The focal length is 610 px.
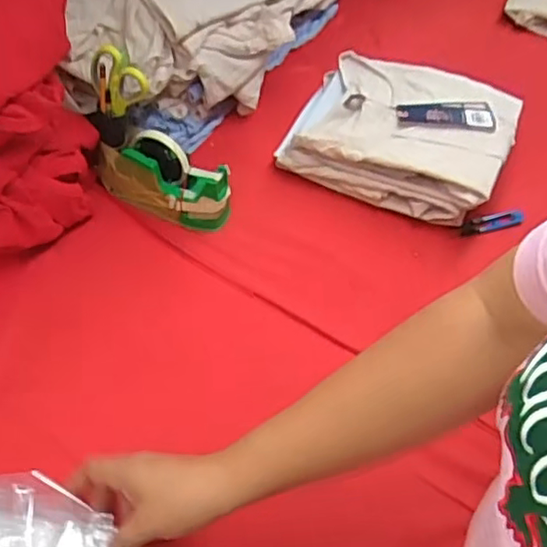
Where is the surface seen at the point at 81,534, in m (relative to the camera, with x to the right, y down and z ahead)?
(-0.168, 0.228, 0.489)

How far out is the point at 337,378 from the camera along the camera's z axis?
0.45m

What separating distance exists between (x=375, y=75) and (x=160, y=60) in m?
0.33

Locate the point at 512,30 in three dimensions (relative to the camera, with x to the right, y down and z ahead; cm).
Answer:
(41.4, -43.0, 125.1)

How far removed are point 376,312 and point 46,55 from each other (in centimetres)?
47.6

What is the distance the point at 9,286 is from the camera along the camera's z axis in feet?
2.19

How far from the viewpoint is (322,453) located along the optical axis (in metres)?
0.45

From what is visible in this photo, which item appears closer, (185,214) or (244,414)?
(244,414)

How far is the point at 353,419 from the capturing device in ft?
1.47

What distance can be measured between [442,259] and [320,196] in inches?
7.02

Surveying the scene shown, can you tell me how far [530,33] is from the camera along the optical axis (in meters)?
1.25

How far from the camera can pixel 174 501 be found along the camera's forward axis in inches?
17.80

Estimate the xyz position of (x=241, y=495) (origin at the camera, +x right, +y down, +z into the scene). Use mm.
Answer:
(-26, 169, 445)

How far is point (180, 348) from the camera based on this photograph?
2.355 ft

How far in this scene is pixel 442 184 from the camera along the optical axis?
0.82 metres

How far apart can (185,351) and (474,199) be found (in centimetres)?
40.1

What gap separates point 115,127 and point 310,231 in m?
0.30

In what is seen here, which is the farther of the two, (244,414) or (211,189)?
(211,189)

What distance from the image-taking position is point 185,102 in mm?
867

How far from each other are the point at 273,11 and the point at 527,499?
80.4cm
